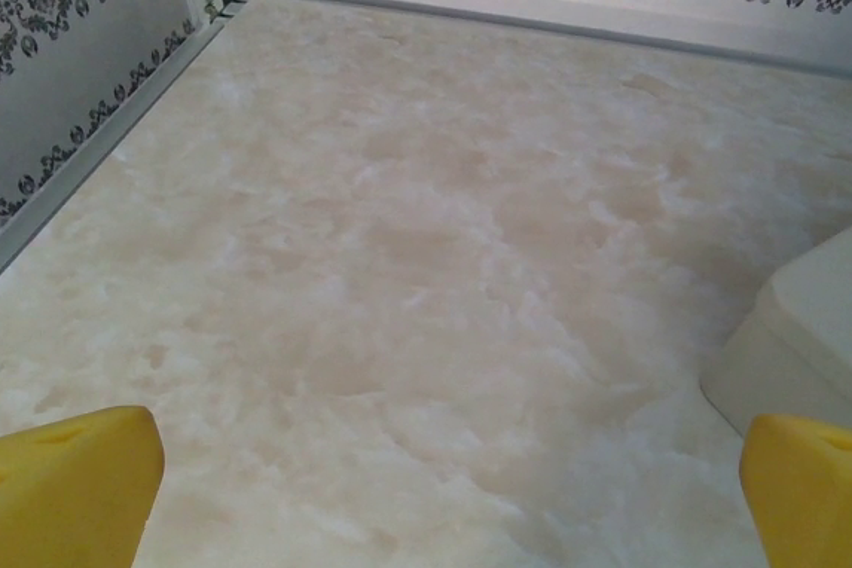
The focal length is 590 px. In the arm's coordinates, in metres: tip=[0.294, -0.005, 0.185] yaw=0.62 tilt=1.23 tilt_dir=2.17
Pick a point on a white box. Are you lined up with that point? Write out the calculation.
White box: pixel (843, 327)
Going straight down, the gripper lands: below the picture
Offset right in the picture ~ 0.157 m
Offset up in the picture ~ 0.089 m
Picture right, in the arm's axes = (cos(yaw), sin(yaw)) = (cos(0.62), sin(0.62)) = (0.814, 0.581)
Picture up, in the arm's axes = (-sin(yaw), cos(yaw)) = (-0.581, 0.814)
Move = offset right * picture right + offset up * picture up = 0.157 * (0.814, 0.581) + 0.089 * (-0.581, 0.814) = (0.076, 0.164) m
Target = tip + move = (0.294, -0.005) + (0.076, 0.164) = (0.370, 0.159) m
Length of the move = sqrt(0.076**2 + 0.164**2) = 0.181 m
Lined up (within 0.02 m)? 0.181 >= 0.02, so no
